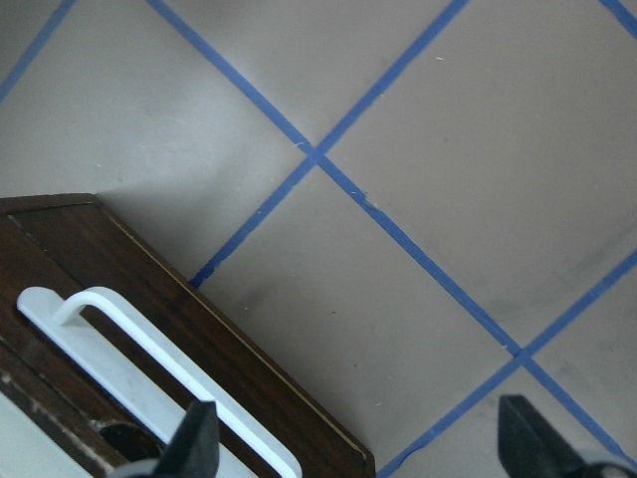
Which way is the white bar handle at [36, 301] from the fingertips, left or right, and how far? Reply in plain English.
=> Taken left-right from the claw, the white bar handle at [36, 301] is located 16.7 cm to the left.
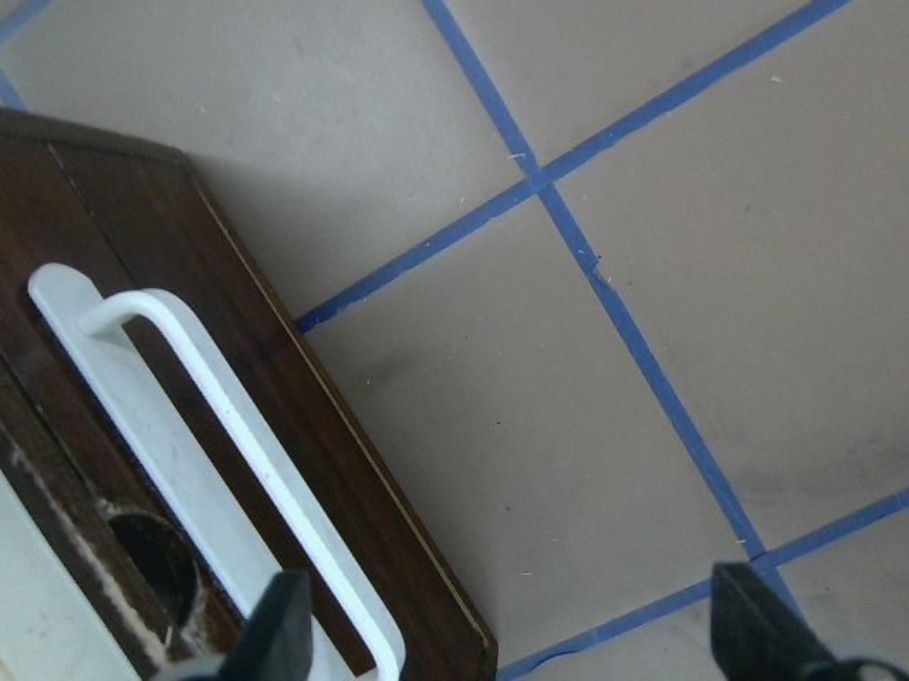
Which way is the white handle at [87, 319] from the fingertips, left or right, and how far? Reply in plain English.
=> Taken left-right from the claw, the white handle at [87, 319] is located 13.3 cm to the left.
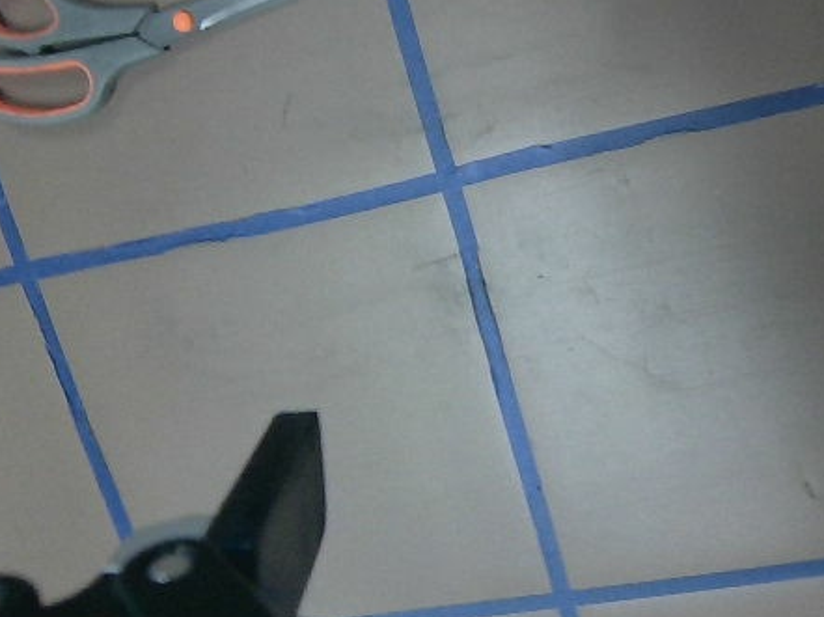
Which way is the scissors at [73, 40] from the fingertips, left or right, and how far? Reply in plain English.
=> Taken left-right from the claw, the scissors at [73, 40] is located 23.1 cm to the left.
